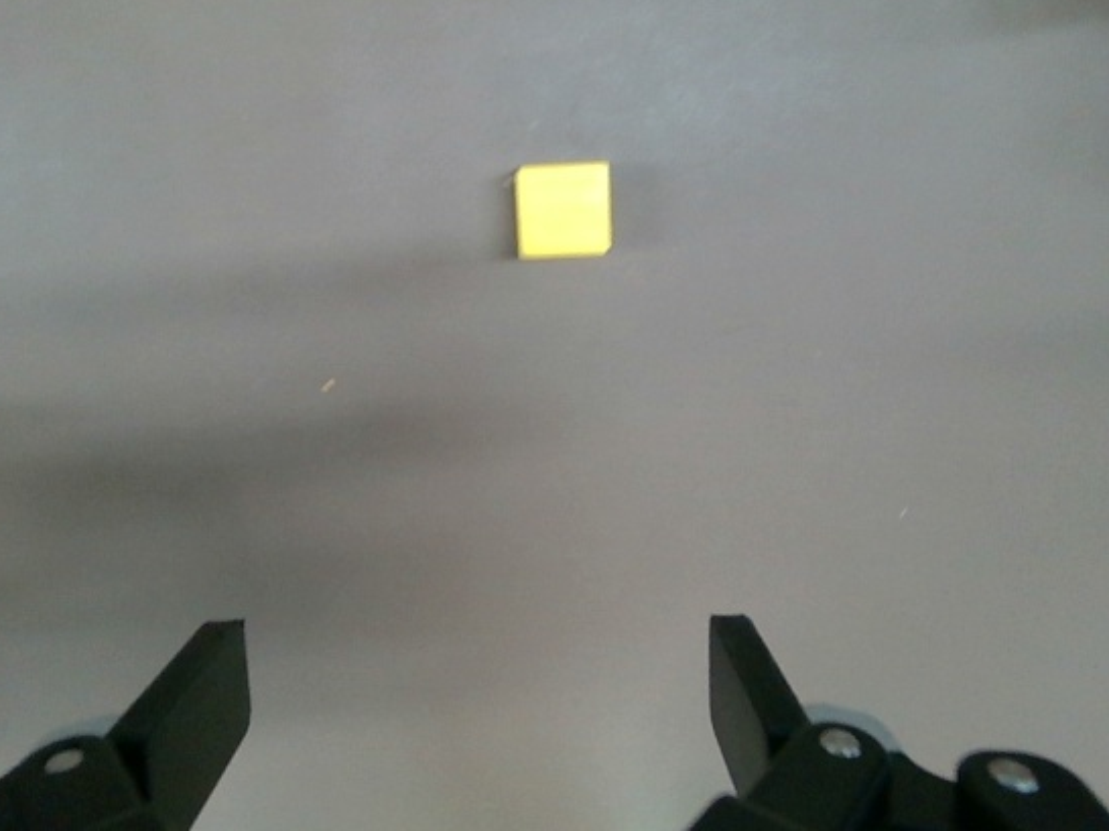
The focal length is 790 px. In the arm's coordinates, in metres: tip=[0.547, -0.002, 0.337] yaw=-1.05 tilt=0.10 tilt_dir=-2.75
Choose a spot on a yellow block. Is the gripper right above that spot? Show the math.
Yellow block: at (563, 200)
Where the gripper would land: (514, 327)
Error right in the image ≈ 0.030 m
Error up in the image ≈ 0.080 m
Image right, in the arm's axes = (cos(yaw), sin(yaw)) = (cos(-1.05), sin(-1.05)) = (0.498, -0.867)
Image up, in the arm's axes = (-sin(yaw), cos(yaw)) = (0.867, 0.498)
Move = error right × image right + error up × image up = 0.030 × (0.498, -0.867) + 0.080 × (0.867, 0.498) = (0.084, 0.014) m
New position = tip + move = (0.547, -0.002) + (0.084, 0.014) = (0.631, 0.012) m
Length of the move = √(0.084² + 0.014²) = 0.085 m
Lined up (within 0.02 m)? 0.085 ≥ 0.02, so no
